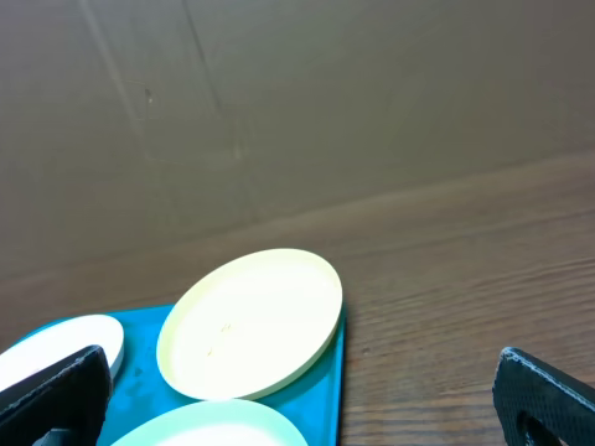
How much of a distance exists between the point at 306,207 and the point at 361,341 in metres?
0.321

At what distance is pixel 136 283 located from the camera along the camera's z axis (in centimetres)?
59.0

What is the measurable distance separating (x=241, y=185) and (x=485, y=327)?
1.387 ft

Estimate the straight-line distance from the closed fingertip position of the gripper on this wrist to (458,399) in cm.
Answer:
23.3

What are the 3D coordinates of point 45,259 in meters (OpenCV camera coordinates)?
(-0.465, 0.067, 0.740)

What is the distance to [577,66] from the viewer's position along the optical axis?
52.4 cm

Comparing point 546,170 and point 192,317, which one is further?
point 546,170

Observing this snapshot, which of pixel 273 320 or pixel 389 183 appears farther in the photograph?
pixel 389 183

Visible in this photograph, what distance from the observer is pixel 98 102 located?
23.89 inches

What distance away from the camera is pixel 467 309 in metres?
0.353

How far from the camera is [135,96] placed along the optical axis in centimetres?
59.8

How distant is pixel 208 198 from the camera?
2.157 ft

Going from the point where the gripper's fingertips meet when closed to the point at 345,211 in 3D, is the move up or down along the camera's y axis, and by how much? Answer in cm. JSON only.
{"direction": "up", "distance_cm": 5.2}

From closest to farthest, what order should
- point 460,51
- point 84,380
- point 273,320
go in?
1. point 84,380
2. point 273,320
3. point 460,51

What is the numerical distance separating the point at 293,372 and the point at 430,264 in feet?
0.652

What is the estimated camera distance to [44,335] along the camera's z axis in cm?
47.8

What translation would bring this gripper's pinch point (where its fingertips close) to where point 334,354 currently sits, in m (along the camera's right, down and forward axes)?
(0.030, 0.075, 0.240)

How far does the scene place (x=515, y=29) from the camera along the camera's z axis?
0.513 metres

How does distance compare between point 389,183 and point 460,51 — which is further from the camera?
point 389,183

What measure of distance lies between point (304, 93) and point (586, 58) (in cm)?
37.6

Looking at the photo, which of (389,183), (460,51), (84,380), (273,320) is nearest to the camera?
(84,380)

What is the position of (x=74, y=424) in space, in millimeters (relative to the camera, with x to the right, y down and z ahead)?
(-46, 42, 83)

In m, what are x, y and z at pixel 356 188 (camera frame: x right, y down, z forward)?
(0.092, -0.053, 0.626)

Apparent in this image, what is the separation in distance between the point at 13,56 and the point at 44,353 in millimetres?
436

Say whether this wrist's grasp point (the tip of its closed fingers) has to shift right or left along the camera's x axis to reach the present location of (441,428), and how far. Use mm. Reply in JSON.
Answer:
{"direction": "right", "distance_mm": 95}

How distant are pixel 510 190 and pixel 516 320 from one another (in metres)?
0.247

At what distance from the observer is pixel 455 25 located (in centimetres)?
51.9
